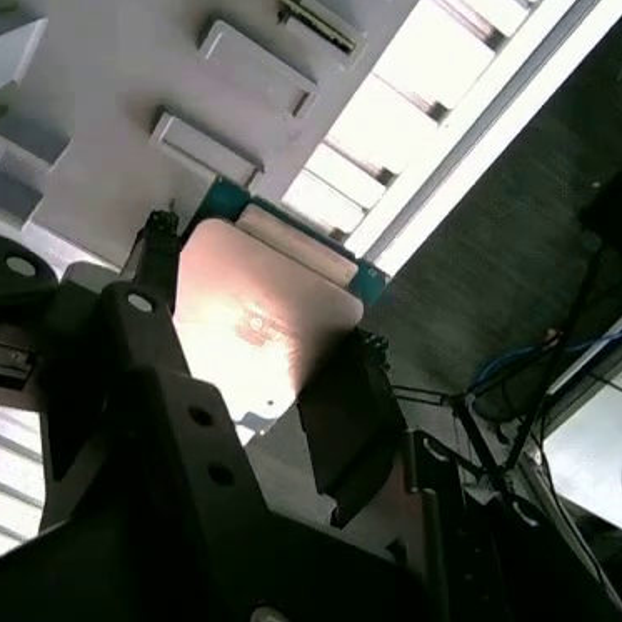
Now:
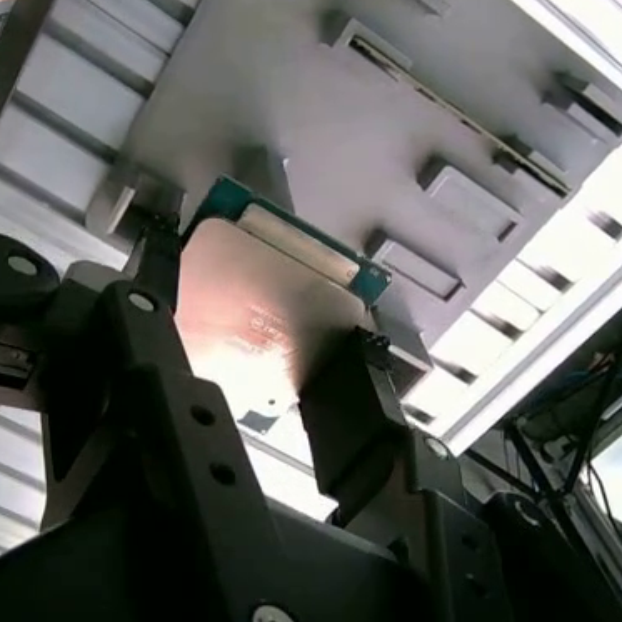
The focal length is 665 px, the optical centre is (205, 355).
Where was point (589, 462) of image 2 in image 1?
[538, 440]
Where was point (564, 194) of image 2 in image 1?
[352, 52]
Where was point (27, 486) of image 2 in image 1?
out of view
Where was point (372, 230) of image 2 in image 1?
[155, 109]
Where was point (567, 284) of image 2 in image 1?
[393, 178]
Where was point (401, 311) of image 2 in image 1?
hidden
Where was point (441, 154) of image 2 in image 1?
[218, 12]
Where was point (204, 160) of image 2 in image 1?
out of view
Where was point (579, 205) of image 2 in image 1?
[391, 80]
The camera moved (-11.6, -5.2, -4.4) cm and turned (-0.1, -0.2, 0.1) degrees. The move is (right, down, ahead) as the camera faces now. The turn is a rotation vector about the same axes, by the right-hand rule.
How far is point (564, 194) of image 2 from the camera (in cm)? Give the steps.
Match in image 1: (352, 52)
Lens distortion: small
Corrected for the turn = (352, 52) rotated by (0.1, 0.2, -0.1) degrees = (354, 50)
Disparity in x = 354 - 564 = -210 px
Pixels from centre = 354 - 205 = 149 px
Depth = (focal length × move right - pixels from centre × move ahead) / disparity = (665 × (-11.6) - 149 × (-4.4)) / (-210) = (-7714 - (-655.6)) / (-210) = -7058.4 / (-210) = 33.6 cm
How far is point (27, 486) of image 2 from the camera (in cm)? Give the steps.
Match in image 1: out of view, so can't triangulate
Estimated depth ≈ 48.5 cm
